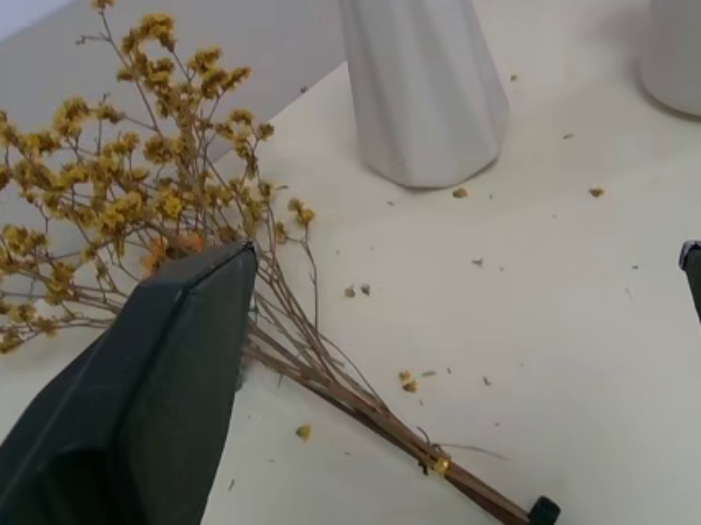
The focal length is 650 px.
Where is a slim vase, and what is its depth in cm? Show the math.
Location: (429, 95)
Edges: (346, 33), (474, 14)
Span in pixels = √((474 − 346)² + (33 − 14)²) = 129 px
Real span ≈ 5.9 cm
Depth = focal length × real span / span in pixels = 650 × 5.9 / 129 = 29.7 cm
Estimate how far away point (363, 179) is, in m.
0.348
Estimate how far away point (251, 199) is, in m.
0.329
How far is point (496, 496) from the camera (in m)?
0.210
